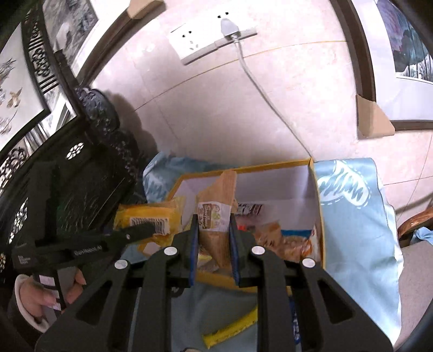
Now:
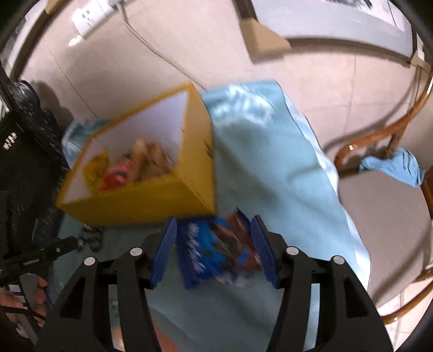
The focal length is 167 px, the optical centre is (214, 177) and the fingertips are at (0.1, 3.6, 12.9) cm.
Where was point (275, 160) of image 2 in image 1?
[362, 245]
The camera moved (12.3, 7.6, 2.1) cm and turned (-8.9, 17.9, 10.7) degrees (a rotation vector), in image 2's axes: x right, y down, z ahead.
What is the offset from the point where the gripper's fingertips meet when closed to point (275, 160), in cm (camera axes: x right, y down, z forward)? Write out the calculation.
In image 1: (362, 245)
Lens distortion: too large to triangulate
Depth ~ 26.0 cm
Right of the camera ~ 9.9 cm
Down from the camera ~ -2.7 cm
From the fingertips = (right, down, depth) - fingertips = (9.9, -2.7, 26.0) - (0.1, 3.6, 12.9) = (9.8, -6.3, 13.1) cm
Would closing now pinch that exact spot? no
